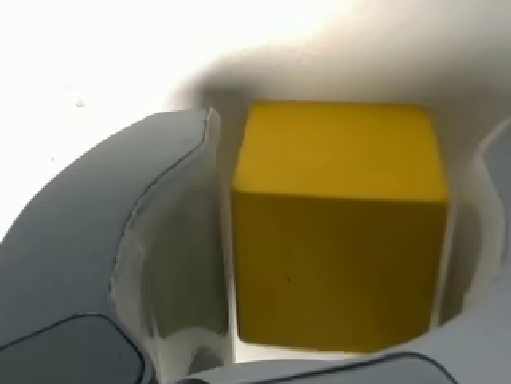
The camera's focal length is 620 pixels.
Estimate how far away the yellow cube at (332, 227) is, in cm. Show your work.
True size ~ 3.8 cm
Edges: (234, 225), (444, 230)
Size in the image = sqrt((444 - 234)**2 + (230 - 225)**2) = 210 px
Depth = focal length * true size / size in the image = 620 * 3.8 / 210 = 11.2 cm
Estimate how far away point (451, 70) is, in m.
0.14
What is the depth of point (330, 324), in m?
0.12
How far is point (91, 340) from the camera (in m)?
0.07
